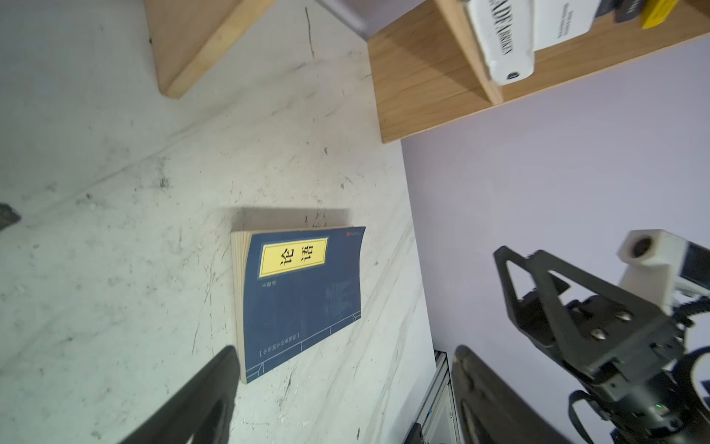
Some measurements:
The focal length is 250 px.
To center on the yellow label @ x=287, y=256, the arm must translate left.
Measured along the approach axis, the fingertips are short of the yellow label @ x=287, y=256 by 15.6 centimeters.
